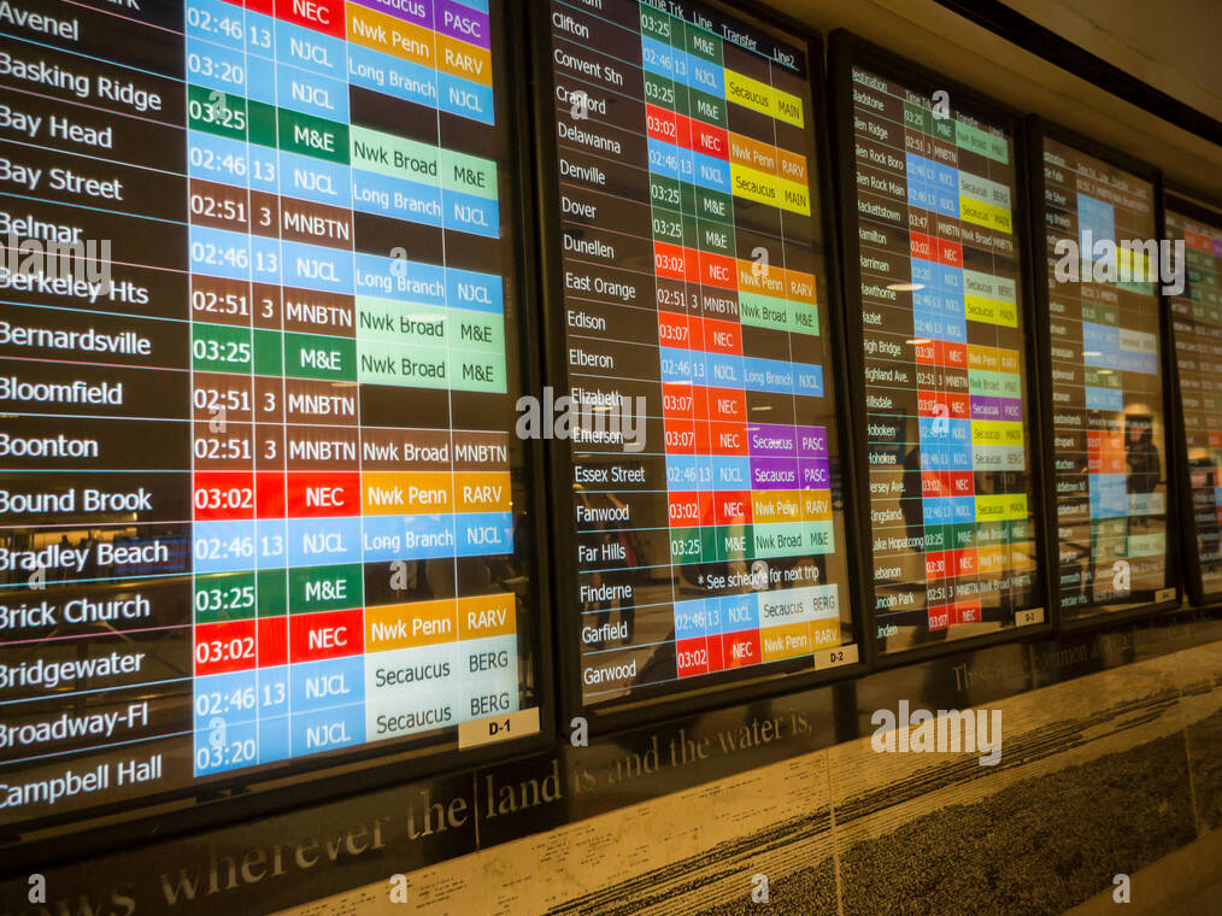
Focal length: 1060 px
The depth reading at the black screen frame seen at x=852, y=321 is 176 centimeters.
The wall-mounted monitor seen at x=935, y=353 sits 193 centimeters from the camera.
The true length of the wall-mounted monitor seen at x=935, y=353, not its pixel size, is 105 centimeters.
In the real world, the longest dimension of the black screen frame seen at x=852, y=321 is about 105 centimeters.
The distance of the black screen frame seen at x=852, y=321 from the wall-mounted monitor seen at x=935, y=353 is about 26 centimeters.
